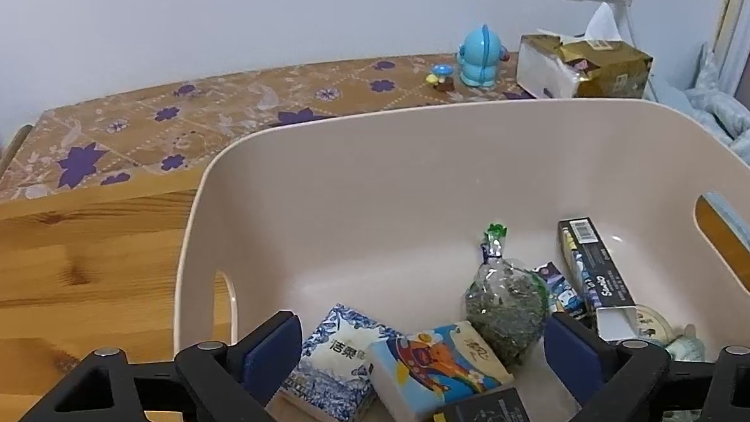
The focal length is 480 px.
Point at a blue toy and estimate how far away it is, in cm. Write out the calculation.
Pixel: (480, 56)
Endpoints: (458, 49), (499, 64)
Size in pixels = sqrt((499 - 458)^2 + (64 - 49)^2) = 44 px
Actual size: about 5.0 cm
Distance = focal length * actual size / size in pixels = 480 * 5.0 / 44 = 54.5 cm
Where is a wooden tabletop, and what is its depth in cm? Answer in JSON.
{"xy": [44, 272], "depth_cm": 29.6}
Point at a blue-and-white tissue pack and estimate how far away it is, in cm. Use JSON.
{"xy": [336, 374], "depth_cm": 23.9}
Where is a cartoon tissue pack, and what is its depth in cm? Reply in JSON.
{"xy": [442, 374], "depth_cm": 22.6}
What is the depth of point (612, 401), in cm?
7.5
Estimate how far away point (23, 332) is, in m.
0.25
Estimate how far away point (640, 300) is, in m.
0.31
